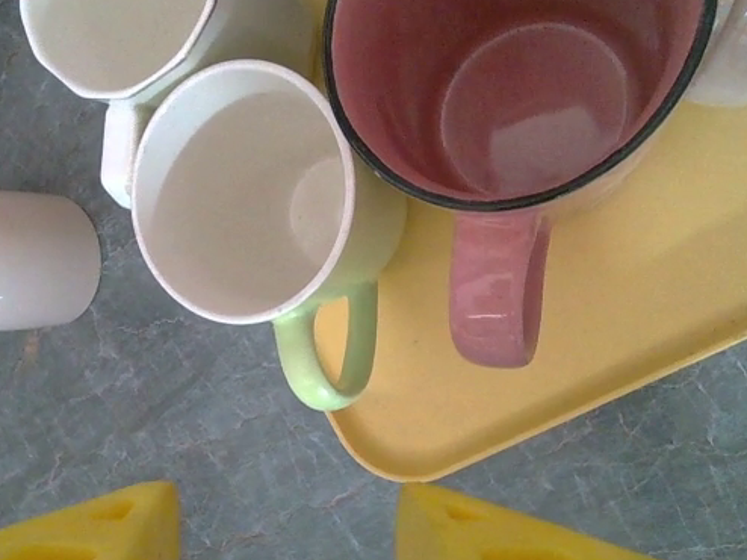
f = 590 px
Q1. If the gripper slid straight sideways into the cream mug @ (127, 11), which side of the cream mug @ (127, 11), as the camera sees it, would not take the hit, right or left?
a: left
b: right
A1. a

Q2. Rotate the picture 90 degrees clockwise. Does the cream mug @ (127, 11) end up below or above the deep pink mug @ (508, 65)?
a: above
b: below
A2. a

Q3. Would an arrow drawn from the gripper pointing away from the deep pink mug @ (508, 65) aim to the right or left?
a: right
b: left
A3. b

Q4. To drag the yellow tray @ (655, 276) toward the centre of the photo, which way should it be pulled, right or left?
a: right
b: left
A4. b

